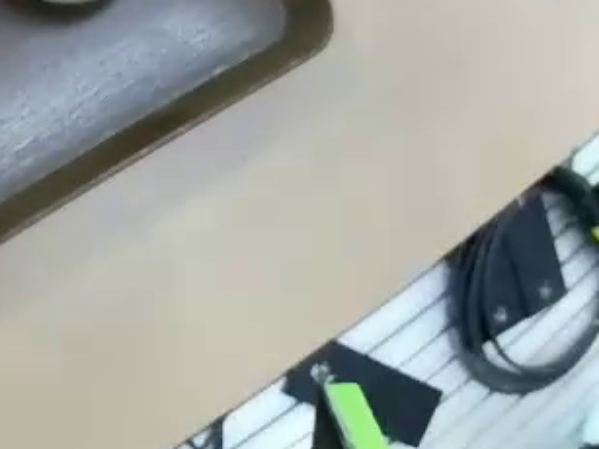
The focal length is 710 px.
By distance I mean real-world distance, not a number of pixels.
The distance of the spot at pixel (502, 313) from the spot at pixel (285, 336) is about 310 mm.
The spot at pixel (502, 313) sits 673 mm from the camera.
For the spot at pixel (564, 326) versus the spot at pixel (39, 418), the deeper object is the spot at pixel (564, 326).
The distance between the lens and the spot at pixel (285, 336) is 443 mm.
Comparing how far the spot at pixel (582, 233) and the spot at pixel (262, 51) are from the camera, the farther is the spot at pixel (582, 233).
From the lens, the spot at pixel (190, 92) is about 409 mm away.
